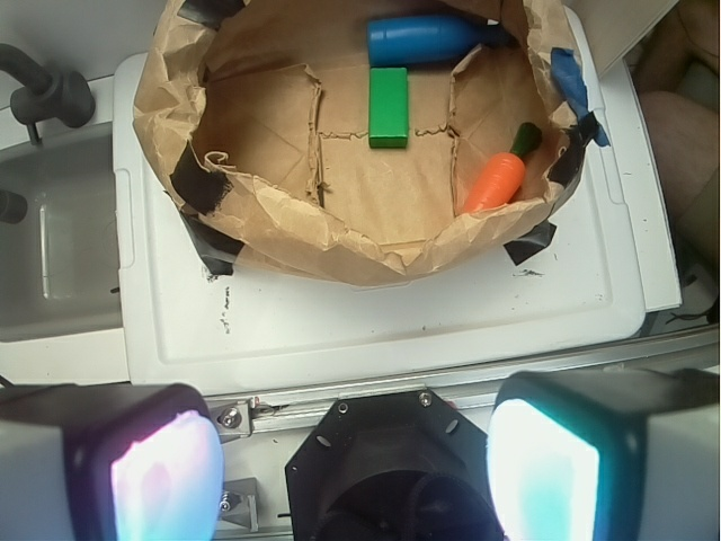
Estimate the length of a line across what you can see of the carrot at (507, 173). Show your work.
Actual size ≈ 3.0 cm
Edge pixels: (488, 161), (522, 183)
Apparent size = √((522 - 488)² + (183 - 161)²) = 40 px
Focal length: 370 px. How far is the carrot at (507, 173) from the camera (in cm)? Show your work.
Depth = focal length · actual size / apparent size = 370 · 3.0 / 40 = 27.8 cm
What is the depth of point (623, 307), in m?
0.295
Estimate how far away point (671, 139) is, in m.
0.407
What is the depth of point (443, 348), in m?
0.290
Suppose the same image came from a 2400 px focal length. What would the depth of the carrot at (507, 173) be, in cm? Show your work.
Depth = focal length · actual size / apparent size = 2400 · 3.0 / 40 = 180.0 cm
